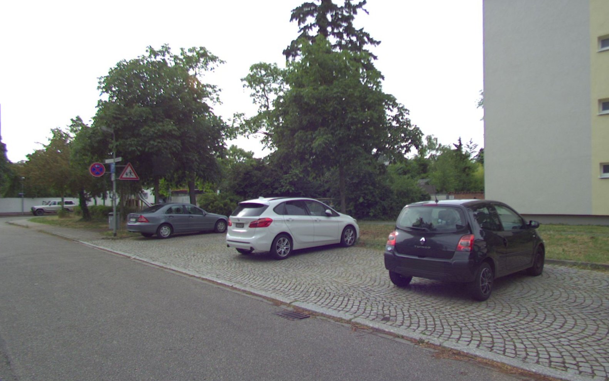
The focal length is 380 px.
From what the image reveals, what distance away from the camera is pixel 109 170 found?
62.8ft

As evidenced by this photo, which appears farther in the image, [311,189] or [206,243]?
[311,189]

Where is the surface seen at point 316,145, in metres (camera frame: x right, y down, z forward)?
(0.38, -1.47, 12.86)

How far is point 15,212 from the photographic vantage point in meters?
47.7

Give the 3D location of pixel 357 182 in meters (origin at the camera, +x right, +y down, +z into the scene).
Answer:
(3.06, -0.48, 22.33)

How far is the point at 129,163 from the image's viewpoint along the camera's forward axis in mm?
19470

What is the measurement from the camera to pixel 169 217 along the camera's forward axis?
15696 millimetres

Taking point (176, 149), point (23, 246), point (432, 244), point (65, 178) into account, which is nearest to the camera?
point (432, 244)

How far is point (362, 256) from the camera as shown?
1008 cm

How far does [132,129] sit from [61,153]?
1182 cm

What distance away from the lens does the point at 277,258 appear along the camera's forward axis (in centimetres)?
965

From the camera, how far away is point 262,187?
1131 inches

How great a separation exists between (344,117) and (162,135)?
7.98m

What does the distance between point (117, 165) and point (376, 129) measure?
12.5m

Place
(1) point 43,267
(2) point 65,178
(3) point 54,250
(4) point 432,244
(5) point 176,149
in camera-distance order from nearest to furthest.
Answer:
(4) point 432,244, (1) point 43,267, (3) point 54,250, (5) point 176,149, (2) point 65,178

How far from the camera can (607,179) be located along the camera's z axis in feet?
55.8

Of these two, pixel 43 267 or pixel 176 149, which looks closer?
pixel 43 267

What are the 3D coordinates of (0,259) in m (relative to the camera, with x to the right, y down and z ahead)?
(-8.35, 1.84, 10.51)

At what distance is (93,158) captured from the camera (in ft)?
58.1

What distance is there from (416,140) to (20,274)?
1229cm

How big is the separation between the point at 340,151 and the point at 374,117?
5.80 ft

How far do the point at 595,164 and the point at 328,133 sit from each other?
12870 mm
